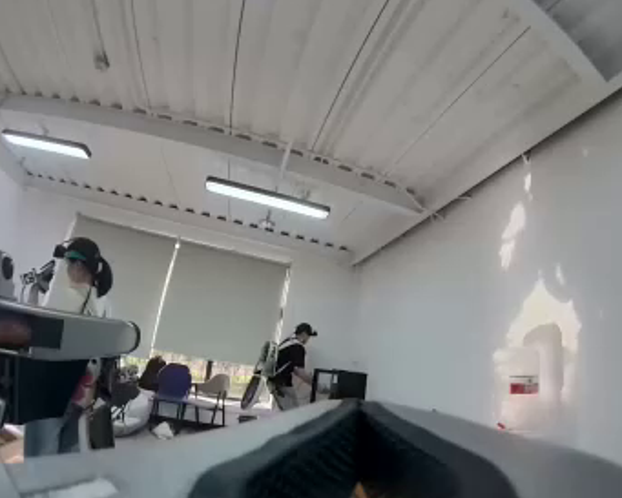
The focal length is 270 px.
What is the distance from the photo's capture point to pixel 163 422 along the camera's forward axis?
3.135 m

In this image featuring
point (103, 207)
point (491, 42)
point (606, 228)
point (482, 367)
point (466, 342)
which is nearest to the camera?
point (606, 228)

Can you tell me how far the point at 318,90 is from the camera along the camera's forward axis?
1.870 metres

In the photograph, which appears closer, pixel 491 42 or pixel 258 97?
pixel 491 42

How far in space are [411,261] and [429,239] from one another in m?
0.395

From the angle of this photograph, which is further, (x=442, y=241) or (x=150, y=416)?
(x=150, y=416)

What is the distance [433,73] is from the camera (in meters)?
1.535

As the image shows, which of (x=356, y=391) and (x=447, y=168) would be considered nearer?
(x=447, y=168)

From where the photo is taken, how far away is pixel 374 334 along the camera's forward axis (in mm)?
3531

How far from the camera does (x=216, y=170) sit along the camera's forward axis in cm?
304.0

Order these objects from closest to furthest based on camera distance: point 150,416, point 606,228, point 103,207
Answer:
point 606,228 → point 150,416 → point 103,207

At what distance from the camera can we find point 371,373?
3.351 m

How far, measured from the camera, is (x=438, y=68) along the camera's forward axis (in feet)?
4.875

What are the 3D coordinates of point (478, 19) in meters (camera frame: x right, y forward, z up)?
(0.890, 1.115, 1.331)

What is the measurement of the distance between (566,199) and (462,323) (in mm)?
1278

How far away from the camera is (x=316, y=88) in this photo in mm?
1859

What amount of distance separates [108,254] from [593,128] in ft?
19.092

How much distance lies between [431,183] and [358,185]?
0.758 metres

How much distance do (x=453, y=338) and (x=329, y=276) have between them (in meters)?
2.648

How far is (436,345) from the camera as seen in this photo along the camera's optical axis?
2.278 m

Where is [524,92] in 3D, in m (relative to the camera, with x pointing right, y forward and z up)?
(1.426, 1.408, 1.122)

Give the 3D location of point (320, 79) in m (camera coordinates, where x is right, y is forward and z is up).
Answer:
(0.037, 1.784, 1.200)

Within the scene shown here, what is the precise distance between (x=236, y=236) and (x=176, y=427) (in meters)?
2.890
